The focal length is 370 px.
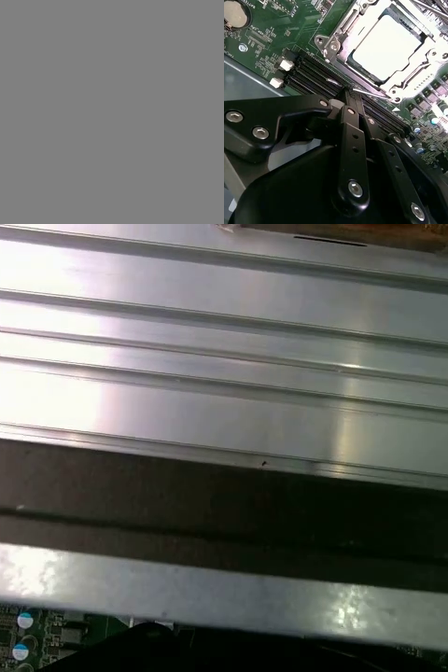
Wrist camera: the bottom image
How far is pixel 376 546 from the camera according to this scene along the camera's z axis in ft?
0.140

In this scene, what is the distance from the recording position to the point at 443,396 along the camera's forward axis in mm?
227

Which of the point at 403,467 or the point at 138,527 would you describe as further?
the point at 403,467

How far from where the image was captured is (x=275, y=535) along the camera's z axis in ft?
0.138

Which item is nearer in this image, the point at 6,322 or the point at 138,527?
the point at 138,527

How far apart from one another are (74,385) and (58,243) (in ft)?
0.282

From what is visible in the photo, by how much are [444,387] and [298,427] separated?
92 mm

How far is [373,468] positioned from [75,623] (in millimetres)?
185

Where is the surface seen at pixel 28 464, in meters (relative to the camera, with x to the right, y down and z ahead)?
(-0.022, 0.002, 0.041)

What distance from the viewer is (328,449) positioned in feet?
0.733

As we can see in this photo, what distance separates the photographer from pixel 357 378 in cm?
22.6

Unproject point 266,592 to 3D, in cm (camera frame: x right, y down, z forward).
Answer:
(0.5, 1.6, 4.2)

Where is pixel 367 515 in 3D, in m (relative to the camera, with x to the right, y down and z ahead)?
(0.016, 0.008, 0.043)

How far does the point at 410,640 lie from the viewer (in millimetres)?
42

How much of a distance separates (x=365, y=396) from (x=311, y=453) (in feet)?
0.153

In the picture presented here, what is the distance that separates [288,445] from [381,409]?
2.42 inches

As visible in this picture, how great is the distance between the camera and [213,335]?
0.221 m

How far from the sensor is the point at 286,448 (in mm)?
223

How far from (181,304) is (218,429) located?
7.7 cm

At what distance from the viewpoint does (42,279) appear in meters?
0.216

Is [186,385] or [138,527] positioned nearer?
[138,527]
